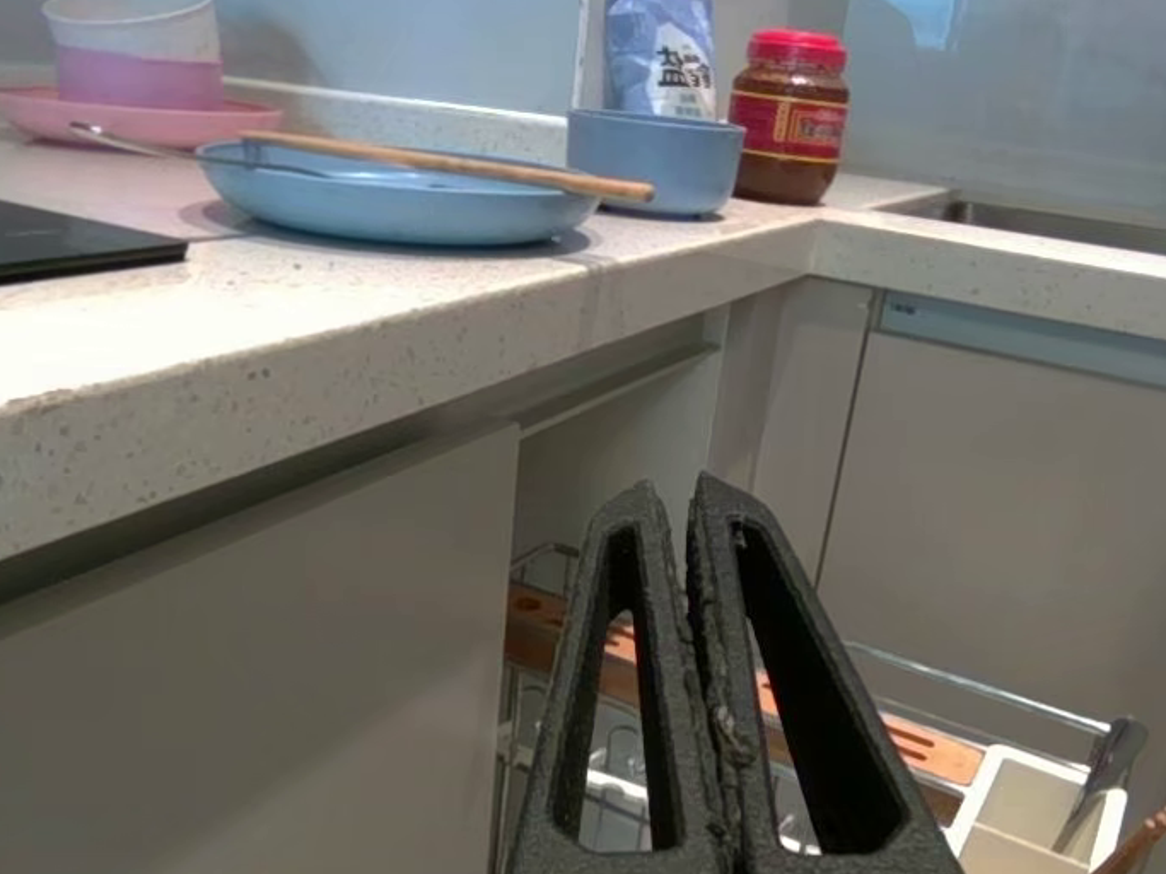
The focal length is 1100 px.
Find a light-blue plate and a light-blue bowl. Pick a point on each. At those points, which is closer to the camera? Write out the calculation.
Light-blue plate: pixel (378, 200), depth: about 47.3 cm
Light-blue bowl: pixel (673, 154), depth: about 65.4 cm
Depths: 47.3 < 65.4
Closer to the camera: light-blue plate
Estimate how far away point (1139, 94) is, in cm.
110.4
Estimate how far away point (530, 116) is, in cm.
81.2
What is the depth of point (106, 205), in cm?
52.5
